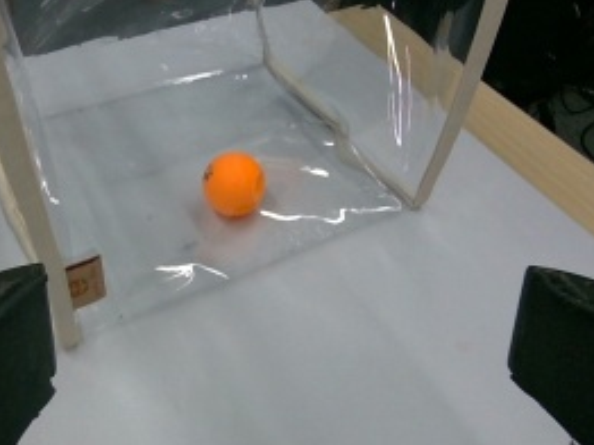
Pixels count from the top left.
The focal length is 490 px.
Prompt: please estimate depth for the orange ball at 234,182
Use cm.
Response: 29.8 cm

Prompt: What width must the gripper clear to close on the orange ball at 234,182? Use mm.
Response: 36 mm

